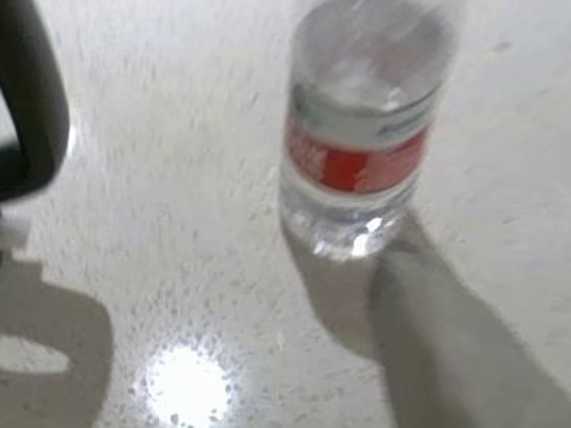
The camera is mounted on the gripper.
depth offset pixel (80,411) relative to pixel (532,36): -5.1 inches
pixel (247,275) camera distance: 17.9 inches
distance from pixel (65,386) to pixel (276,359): 3.9 inches
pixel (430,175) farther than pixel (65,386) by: 2.9 inches
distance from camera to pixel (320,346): 17.2 inches
